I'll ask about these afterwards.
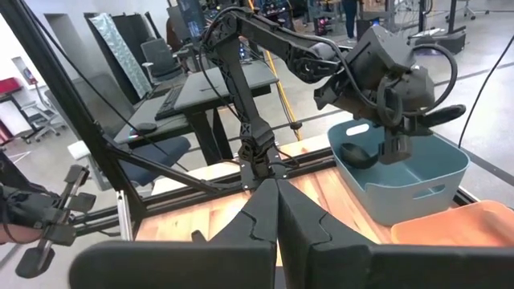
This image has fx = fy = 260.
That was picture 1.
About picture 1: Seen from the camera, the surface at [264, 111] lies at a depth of 3.48 m.
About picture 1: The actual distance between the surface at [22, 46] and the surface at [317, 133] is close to 2.42 m.
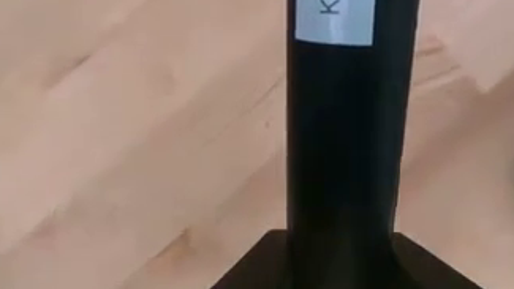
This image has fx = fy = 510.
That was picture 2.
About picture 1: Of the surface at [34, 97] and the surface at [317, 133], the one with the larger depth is the surface at [34, 97].
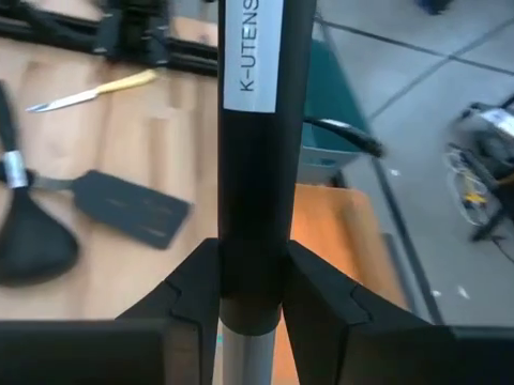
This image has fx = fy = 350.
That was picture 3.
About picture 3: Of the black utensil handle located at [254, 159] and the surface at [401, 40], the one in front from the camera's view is the black utensil handle located at [254, 159].
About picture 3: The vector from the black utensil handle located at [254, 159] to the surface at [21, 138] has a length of 0.50 m.
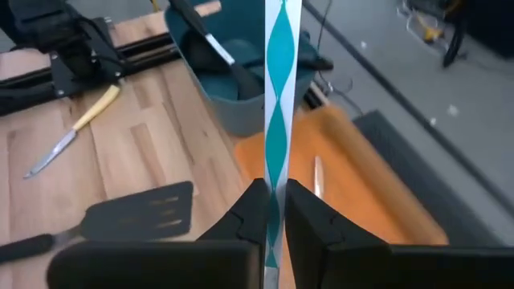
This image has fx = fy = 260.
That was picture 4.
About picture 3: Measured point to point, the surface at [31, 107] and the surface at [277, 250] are 0.54 m apart.
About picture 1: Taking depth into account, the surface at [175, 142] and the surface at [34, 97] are 4.64 m apart.
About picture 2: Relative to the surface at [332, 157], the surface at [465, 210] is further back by 0.17 m.
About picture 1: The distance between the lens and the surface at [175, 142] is 1.69 m.
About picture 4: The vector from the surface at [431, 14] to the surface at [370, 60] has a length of 0.73 m.
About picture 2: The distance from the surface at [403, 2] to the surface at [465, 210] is 0.20 m.
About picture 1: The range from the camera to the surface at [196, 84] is 1.31 m.
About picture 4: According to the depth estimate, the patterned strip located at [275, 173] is 0.10 m from the camera.
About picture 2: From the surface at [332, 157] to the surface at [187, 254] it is 0.18 m.
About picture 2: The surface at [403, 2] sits 0.07 m from the camera.
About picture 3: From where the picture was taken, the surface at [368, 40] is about 2.99 m away.
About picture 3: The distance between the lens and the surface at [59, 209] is 0.42 m.
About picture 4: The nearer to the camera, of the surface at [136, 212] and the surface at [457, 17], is the surface at [136, 212].
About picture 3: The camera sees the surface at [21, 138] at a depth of 0.45 m.
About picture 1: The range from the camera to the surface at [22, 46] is 0.50 m.
